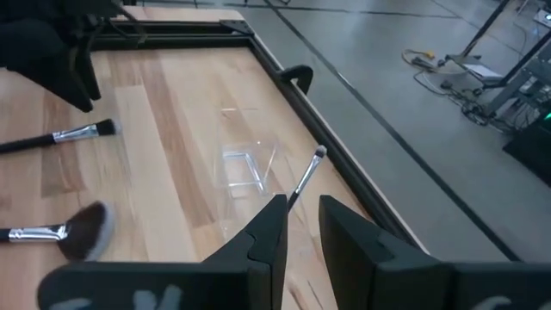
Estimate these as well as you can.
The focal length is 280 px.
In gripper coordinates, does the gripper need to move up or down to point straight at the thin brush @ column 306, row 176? down
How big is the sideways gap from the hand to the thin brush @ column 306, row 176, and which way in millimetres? right by 19
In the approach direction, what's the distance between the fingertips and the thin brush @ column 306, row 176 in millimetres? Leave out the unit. 151
